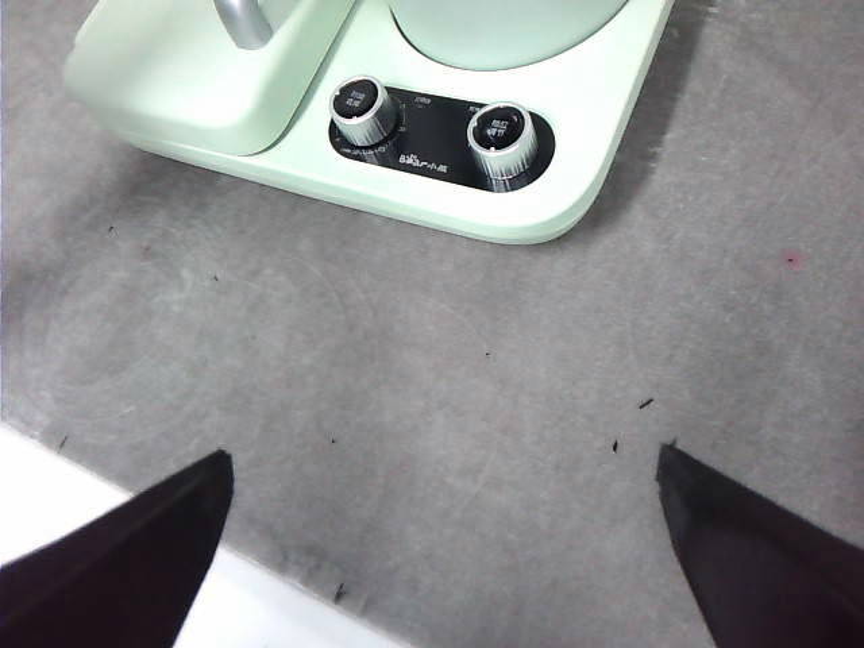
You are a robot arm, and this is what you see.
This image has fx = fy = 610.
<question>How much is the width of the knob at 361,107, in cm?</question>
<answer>I'd estimate 3.1 cm.</answer>
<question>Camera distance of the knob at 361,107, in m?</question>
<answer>I'd estimate 0.331 m.</answer>
